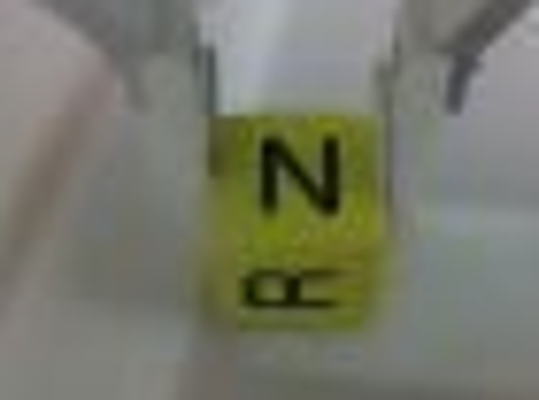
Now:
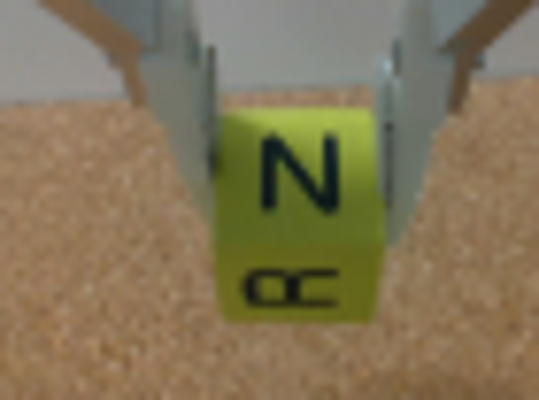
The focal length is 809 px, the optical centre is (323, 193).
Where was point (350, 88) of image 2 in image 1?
out of view
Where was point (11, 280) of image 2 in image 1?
out of view
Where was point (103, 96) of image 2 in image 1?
out of view
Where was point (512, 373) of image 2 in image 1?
out of view
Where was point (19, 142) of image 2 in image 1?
out of view
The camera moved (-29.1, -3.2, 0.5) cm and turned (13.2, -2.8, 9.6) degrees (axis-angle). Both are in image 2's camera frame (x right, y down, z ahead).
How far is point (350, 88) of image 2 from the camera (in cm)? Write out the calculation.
Match in image 1: out of view, so can't triangulate
Depth ≈ 37.5 cm
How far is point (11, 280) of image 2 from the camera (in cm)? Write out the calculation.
Match in image 1: out of view, so can't triangulate
Depth ≈ 30.0 cm
